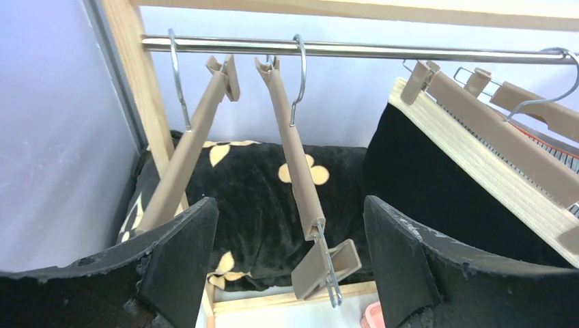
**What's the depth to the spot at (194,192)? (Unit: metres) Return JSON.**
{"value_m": 0.539}

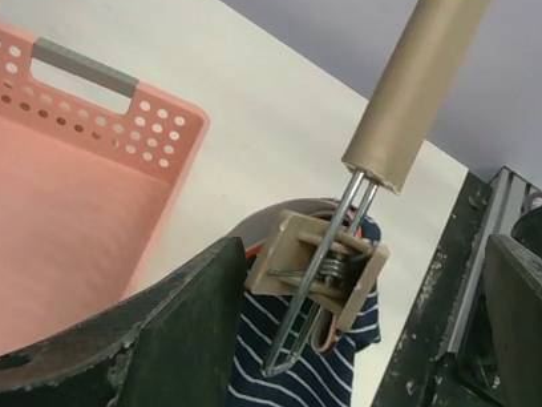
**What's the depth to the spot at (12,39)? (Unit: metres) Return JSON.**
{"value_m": 0.469}

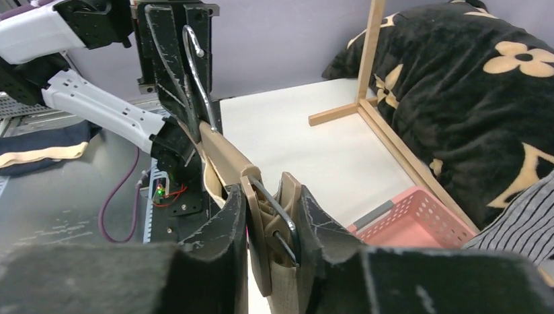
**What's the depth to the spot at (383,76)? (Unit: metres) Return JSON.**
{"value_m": 0.680}

